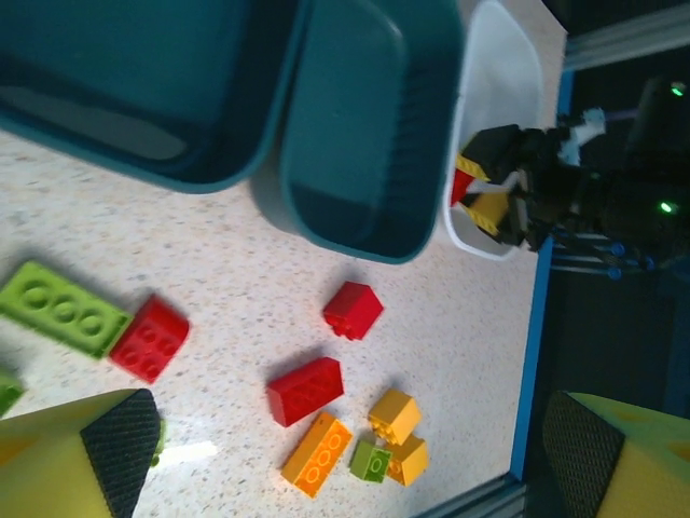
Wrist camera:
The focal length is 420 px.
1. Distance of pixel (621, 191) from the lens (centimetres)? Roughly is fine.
roughly 32 cm
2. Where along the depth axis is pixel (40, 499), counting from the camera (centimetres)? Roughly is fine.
roughly 6 cm
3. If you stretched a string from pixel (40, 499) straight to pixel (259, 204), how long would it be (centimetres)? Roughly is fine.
roughly 27 cm
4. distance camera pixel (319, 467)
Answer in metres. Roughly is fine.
roughly 0.36 m
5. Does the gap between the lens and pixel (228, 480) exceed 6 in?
yep
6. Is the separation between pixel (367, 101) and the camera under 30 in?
yep
